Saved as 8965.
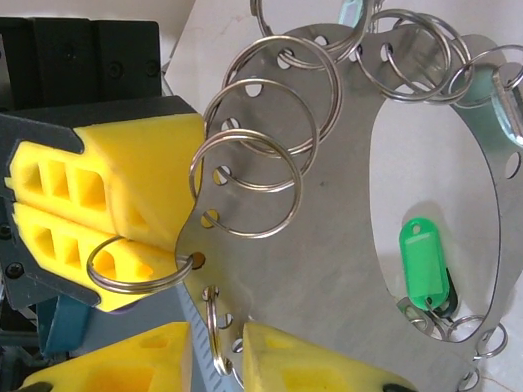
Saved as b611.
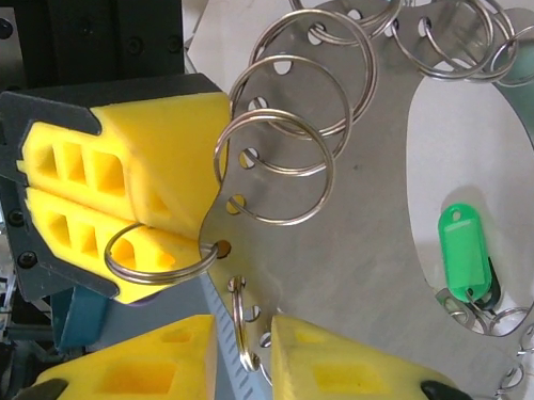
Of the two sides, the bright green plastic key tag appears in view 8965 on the right.
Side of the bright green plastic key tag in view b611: right.
